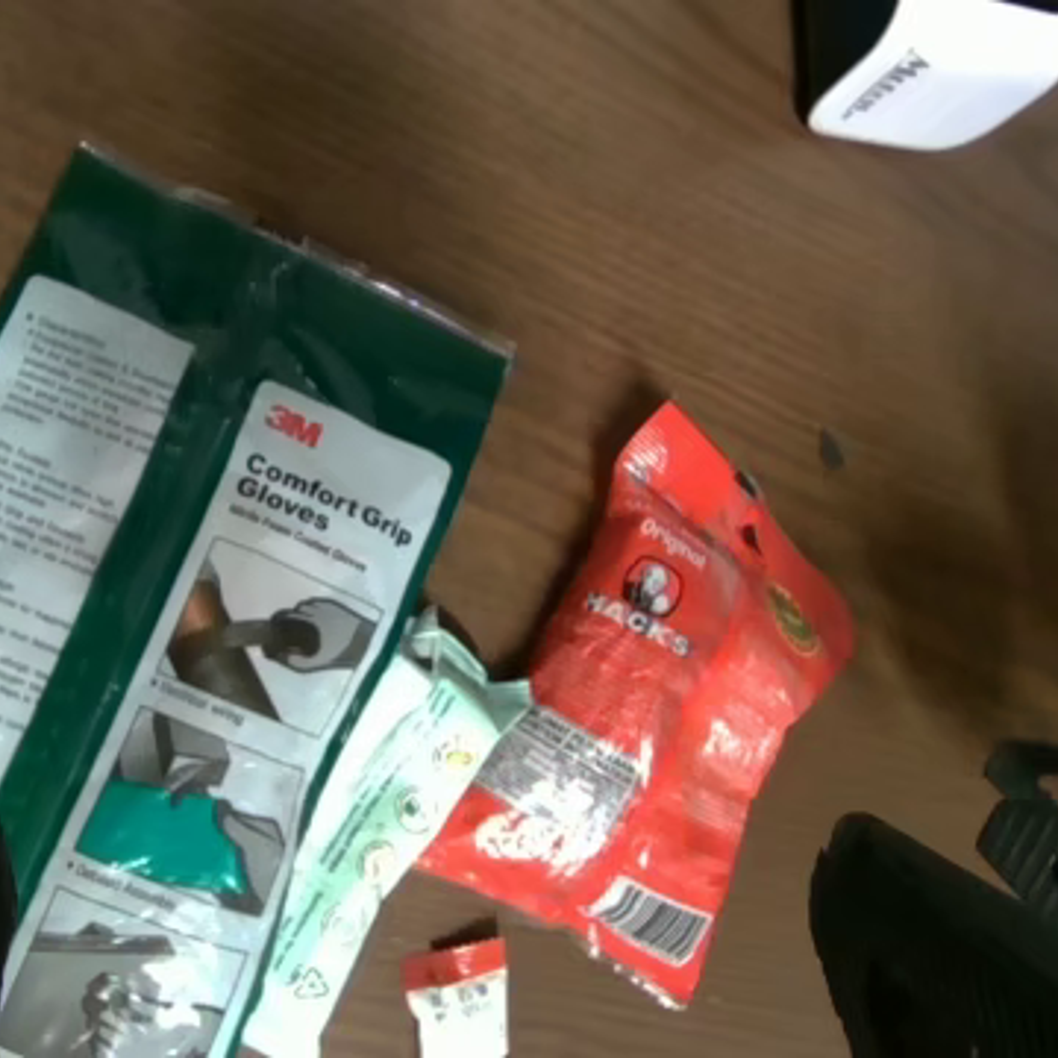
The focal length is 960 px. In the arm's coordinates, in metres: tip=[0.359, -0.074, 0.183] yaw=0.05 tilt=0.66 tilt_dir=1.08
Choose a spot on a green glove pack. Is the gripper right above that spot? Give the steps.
Green glove pack: at (121, 630)
Where the gripper would land: (167, 719)
Gap right in the picture ≈ -0.011 m
Gap up in the picture ≈ 0.023 m
Picture right, in the arm's axes = (cos(yaw), sin(yaw)) = (cos(0.05), sin(0.05)) = (0.999, 0.050)
Picture up, in the arm's axes = (-sin(yaw), cos(yaw)) = (-0.050, 0.999)
Move = gap right * picture right + gap up * picture up = -0.011 * (0.999, 0.050) + 0.023 * (-0.050, 0.999) = (-0.012, 0.022) m
Goal = tip + move = (0.359, -0.074) + (-0.012, 0.022) = (0.347, -0.052) m
Length of the move = sqrt((-0.012)^2 + 0.022^2) = 0.025 m
Lined up (within 0.02 m)? 0.025 >= 0.02, so no
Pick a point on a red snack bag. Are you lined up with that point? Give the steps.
Red snack bag: at (697, 636)
Where the gripper would land: (167, 719)
Gap right in the picture ≈ 0.154 m
Gap up in the picture ≈ 0.021 m
Picture right, in the arm's axes = (cos(yaw), sin(yaw)) = (cos(0.05), sin(0.05)) = (0.999, 0.050)
Picture up, in the arm's axes = (-sin(yaw), cos(yaw)) = (-0.050, 0.999)
Move = gap right * picture right + gap up * picture up = 0.154 * (0.999, 0.050) + 0.021 * (-0.050, 0.999) = (0.153, 0.029) m
Goal = tip + move = (0.359, -0.074) + (0.153, 0.029) = (0.512, -0.045) m
Length of the move = sqrt(0.153^2 + 0.029^2) = 0.156 m
Lined up (within 0.02 m)? 0.156 >= 0.02, so no
